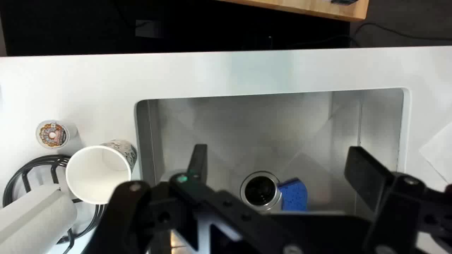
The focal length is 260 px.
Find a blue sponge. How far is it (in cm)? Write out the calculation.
Location: (292, 188)
Edge pixels: (282, 197), (307, 193)
Span in the image = sqrt((307 - 282)**2 + (197 - 193)**2) = 25 px
True span ~ 6.9 cm
Distance from the camera = focal length * true span / span in the image = 260 * 6.9 / 25 = 71.8 cm
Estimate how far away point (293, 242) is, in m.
0.071
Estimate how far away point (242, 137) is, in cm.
68.4
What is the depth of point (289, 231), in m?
0.077
